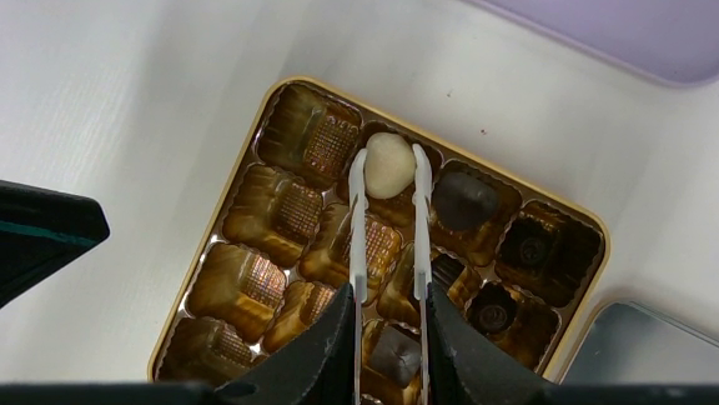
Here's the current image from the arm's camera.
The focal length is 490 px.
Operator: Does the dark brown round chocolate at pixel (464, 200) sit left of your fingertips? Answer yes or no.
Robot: no
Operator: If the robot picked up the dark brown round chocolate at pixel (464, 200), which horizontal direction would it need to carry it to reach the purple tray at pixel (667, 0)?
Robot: right
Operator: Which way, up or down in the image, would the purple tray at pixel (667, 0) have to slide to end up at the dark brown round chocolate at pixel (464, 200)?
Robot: down
